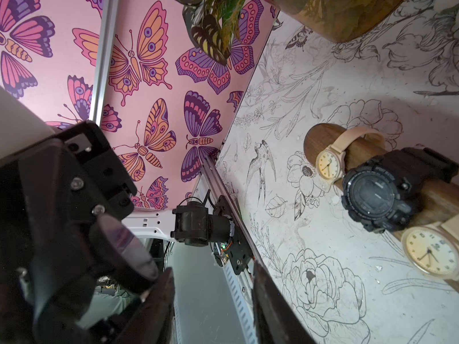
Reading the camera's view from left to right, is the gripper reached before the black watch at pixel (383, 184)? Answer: Yes
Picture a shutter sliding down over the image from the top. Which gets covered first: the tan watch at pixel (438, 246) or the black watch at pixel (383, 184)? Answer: The black watch
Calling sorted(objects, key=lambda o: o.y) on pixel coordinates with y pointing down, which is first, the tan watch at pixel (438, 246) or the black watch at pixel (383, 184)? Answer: The black watch
